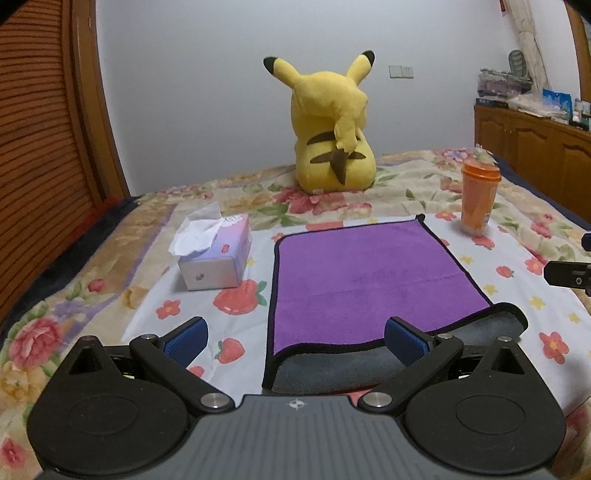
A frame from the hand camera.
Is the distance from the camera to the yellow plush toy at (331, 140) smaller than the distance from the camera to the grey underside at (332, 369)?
No.
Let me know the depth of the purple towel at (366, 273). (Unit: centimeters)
~39.7 centimeters.
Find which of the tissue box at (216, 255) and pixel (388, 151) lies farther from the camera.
Pixel (388, 151).
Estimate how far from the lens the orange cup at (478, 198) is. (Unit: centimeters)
~41.6 centimeters.
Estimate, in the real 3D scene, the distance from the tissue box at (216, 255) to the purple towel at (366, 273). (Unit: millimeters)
~220 millimeters.
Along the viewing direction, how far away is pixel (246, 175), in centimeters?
~100.1 centimeters.
